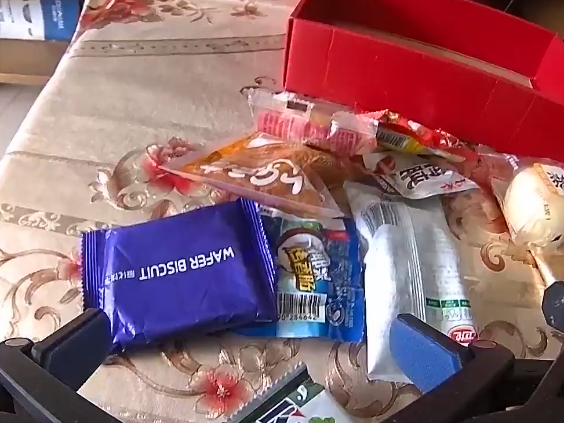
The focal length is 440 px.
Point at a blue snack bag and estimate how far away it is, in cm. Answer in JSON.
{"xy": [195, 272], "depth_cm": 21.9}
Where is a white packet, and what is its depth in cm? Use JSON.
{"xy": [410, 261], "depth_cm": 22.6}
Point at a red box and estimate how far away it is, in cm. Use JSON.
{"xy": [371, 42], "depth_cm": 30.1}
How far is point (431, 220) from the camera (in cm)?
25.2
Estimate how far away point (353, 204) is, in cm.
26.9
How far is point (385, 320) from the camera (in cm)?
20.4
